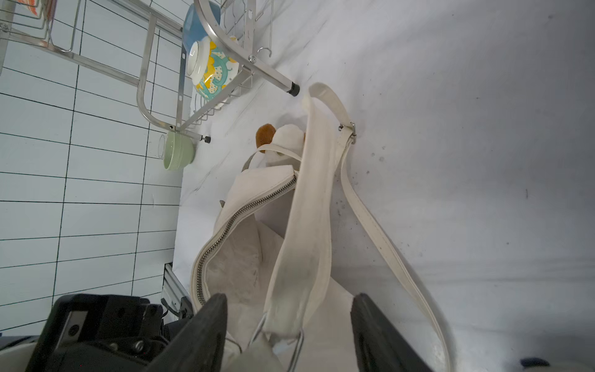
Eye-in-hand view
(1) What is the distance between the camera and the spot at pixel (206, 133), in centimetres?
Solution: 55.6 centimetres
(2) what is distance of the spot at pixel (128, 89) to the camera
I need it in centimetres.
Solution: 61.4 centimetres
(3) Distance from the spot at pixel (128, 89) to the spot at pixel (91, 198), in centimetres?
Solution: 30.8 centimetres
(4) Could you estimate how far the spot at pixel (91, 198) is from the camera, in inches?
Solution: 22.6 inches
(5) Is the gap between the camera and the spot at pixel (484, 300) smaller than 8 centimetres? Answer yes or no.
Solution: no
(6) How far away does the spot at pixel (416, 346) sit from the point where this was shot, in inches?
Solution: 7.0 inches
